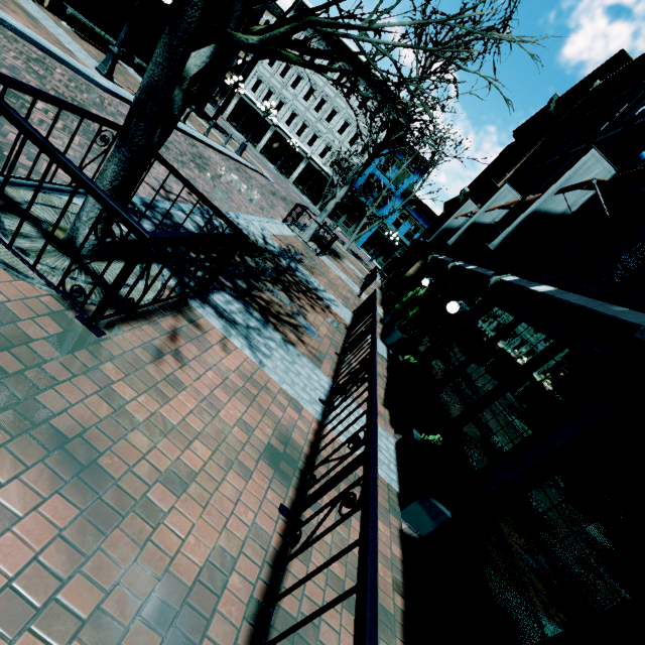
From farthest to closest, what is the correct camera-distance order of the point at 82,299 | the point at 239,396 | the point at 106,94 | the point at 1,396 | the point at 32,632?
the point at 106,94 → the point at 239,396 → the point at 82,299 → the point at 1,396 → the point at 32,632

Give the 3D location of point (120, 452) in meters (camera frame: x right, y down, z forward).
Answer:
(-1.41, 0.90, 2.25)

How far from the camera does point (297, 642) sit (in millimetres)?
2168

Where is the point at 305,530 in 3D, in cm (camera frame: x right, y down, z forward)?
(-15, 186, 288)

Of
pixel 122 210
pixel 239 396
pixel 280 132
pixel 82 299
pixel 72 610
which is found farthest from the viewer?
pixel 280 132

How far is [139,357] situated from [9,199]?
2155 millimetres

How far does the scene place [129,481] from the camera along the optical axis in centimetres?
216

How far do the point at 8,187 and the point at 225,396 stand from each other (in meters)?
3.13

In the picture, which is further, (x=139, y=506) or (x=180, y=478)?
(x=180, y=478)

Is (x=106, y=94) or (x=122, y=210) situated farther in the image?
(x=106, y=94)

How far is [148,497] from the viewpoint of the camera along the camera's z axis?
7.14 ft

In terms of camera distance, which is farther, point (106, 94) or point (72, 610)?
point (106, 94)

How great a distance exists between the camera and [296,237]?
13.5 m

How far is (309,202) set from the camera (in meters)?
35.1

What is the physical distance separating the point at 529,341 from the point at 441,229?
1284 cm

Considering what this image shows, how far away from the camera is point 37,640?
56.2 inches

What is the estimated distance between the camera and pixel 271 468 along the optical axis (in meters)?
3.13

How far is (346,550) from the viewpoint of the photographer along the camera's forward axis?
188cm

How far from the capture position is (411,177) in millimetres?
34094

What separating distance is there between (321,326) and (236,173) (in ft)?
37.5

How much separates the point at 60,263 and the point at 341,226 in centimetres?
3517

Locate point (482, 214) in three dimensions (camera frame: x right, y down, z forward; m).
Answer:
(6.09, -4.13, 12.30)

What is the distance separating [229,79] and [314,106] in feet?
45.4
